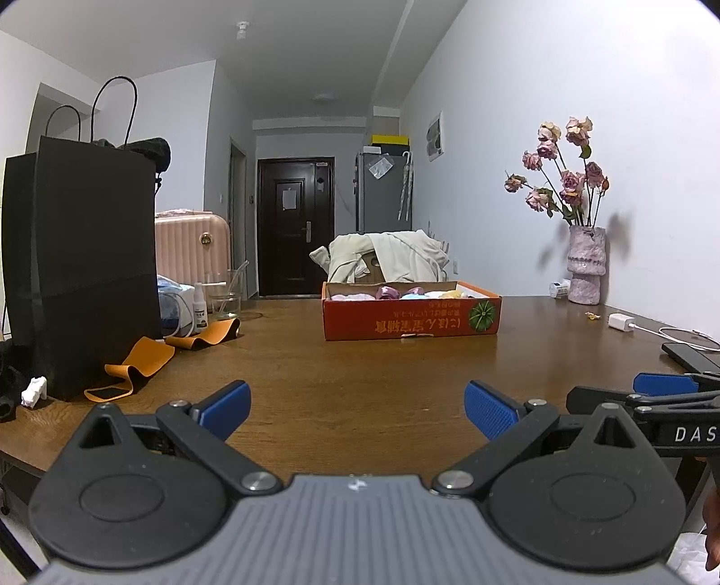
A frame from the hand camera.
[request] If you stretched a string from the wooden table at (360,374) straight to the white charger at (622,322), how long would it be in cm? No need to be exact. Write numbers in words.
[reply] Sixty centimetres
[request] What's the camera depth reading for the shallow red cardboard box at (411,317) in cm? No need to be exact. Write numbers in words.
[reply] Fifty-eight centimetres
[request] For this image, determine the depth of the wooden table at (360,374). Give it in cm. No need to be exact. Write numbers in words.
[reply] Forty-four centimetres
[request] In this picture, how far from the camera is the spot at (206,254) in cm? No need to be exact. Write numbers in words.
[reply] Seventy-four centimetres
[request] i need the depth for the tall black paper bag at (90,265)
Give it in cm. No need to be exact. Write numbers in words.
[reply] Thirty-four centimetres
[request] Determine whether the white charger at (622,322) is positioned at a distance of less than 40 centimetres from the camera. Answer yes or no.
[reply] No
